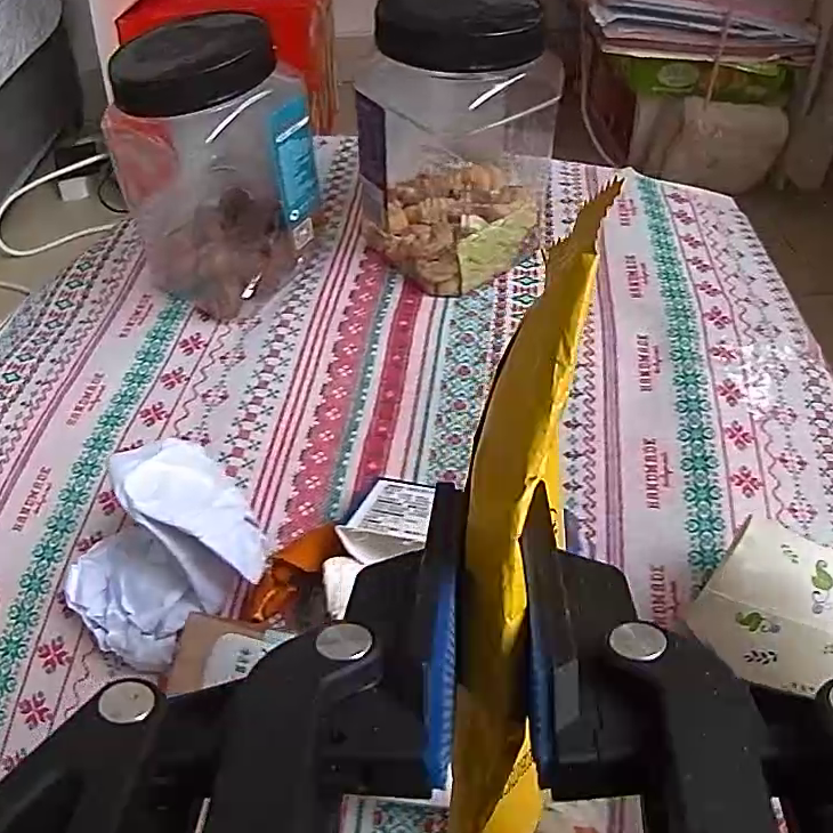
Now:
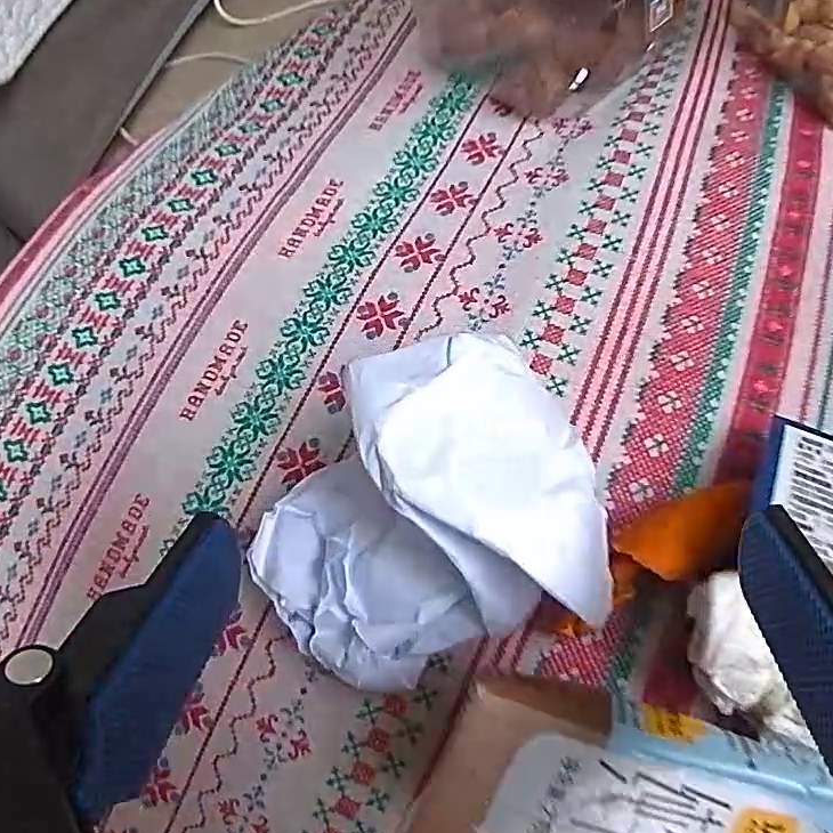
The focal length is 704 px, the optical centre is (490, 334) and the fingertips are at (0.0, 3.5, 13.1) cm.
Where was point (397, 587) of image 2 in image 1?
[152, 589]
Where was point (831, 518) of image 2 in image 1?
[396, 518]
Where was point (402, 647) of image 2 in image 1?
[158, 627]
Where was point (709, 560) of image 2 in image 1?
[327, 554]
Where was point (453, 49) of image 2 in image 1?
[171, 277]
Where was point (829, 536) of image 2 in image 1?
[393, 526]
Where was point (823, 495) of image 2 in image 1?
[394, 508]
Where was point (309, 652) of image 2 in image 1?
[107, 647]
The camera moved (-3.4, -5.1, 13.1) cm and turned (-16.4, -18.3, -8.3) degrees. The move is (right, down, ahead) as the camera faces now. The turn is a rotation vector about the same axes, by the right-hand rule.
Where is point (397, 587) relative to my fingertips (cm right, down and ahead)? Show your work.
In image 1: (152, 589)
Lens distortion: too large to triangulate
Estimated depth ≈ 16.2 cm
Right of the camera ≈ -2.3 cm
Down from the camera ≈ 6.1 cm
From the fingertips = (right, down, depth) - fingertips = (-2.3, 6.1, 16.2) - (0.0, 3.5, 13.1) = (-2.3, 2.6, 3.1) cm
Would the fingertips close on that exact spot? no
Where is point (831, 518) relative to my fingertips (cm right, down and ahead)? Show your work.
In image 1: (396, 518)
Lens distortion: too large to triangulate
Estimated depth ≈ 15.2 cm
Right of the camera ≈ 8.2 cm
Down from the camera ≈ 4.5 cm
From the fingertips = (right, down, depth) - fingertips = (8.2, 4.5, 15.2) - (0.0, 3.5, 13.1) = (8.2, 1.0, 2.1) cm
Would the fingertips close on that exact spot? no
